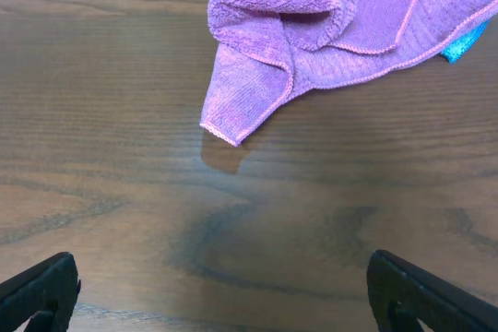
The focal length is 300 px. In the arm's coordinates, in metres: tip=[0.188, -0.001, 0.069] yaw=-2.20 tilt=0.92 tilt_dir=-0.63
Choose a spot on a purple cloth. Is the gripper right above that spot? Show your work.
Purple cloth: pixel (301, 45)
Going straight down, the gripper lands at: (218, 295)
Gap right in the image ≈ 0.065 m
Gap up in the image ≈ 0.181 m
Image right, in the arm's axes = (cos(yaw), sin(yaw)) = (cos(-2.20), sin(-2.20)) = (-0.589, -0.808)
Image up, in the arm's axes = (-sin(yaw), cos(yaw)) = (0.808, -0.589)
Move = gap right * image right + gap up * image up = 0.065 * (-0.589, -0.808) + 0.181 * (0.808, -0.589) = (0.108, -0.159) m
Target = tip + move = (0.188, -0.001) + (0.108, -0.159) = (0.296, -0.160) m
Length of the move = sqrt(0.108^2 + (-0.159)^2) = 0.192 m
Lined up (within 0.02 m)? 0.192 >= 0.02, so no
